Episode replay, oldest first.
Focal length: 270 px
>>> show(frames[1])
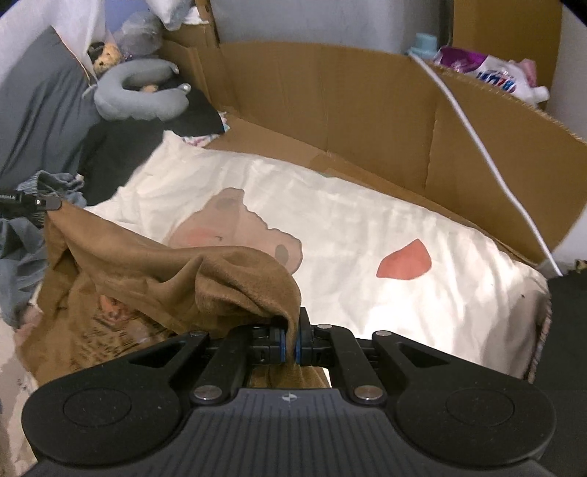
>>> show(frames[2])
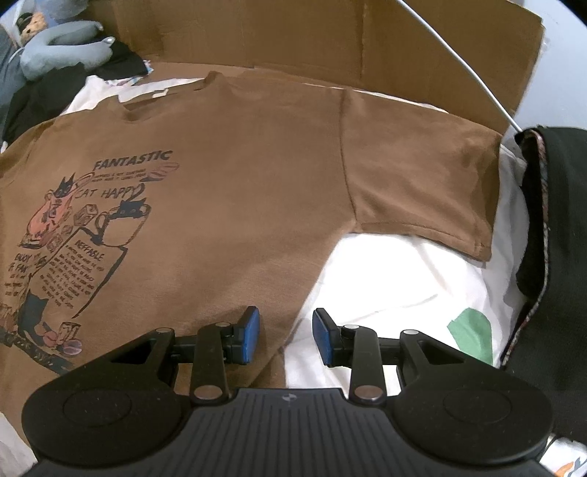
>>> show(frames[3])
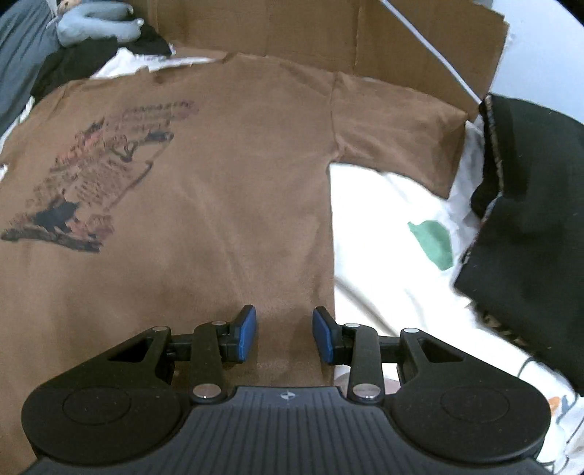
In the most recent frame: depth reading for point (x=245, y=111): 0.30 m
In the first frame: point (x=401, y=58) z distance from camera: 0.28 m
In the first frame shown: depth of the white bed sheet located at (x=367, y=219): 0.38 m
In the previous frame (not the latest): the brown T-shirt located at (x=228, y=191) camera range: 0.23 m
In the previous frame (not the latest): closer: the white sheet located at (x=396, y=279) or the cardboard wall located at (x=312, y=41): the white sheet
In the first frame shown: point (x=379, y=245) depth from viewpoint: 0.35 m
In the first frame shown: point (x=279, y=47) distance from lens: 0.42 m
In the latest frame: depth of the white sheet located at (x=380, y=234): 0.21 m
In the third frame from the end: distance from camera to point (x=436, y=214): 0.36 m
